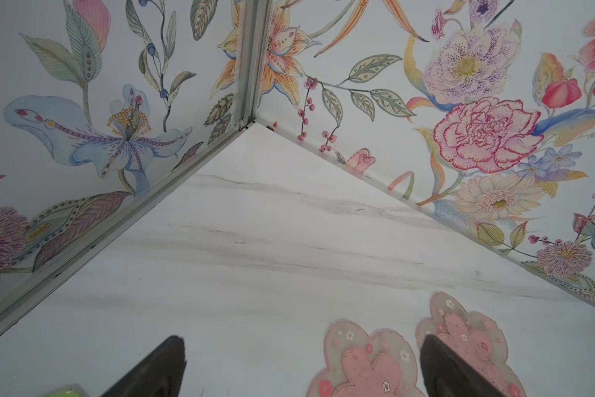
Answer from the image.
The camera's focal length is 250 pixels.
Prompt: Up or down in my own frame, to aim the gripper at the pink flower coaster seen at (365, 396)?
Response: Down.

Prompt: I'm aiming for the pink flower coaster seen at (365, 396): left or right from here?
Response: Right.

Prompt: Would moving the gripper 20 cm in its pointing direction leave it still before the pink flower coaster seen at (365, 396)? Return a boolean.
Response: False

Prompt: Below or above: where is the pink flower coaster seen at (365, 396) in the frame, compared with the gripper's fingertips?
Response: Below.

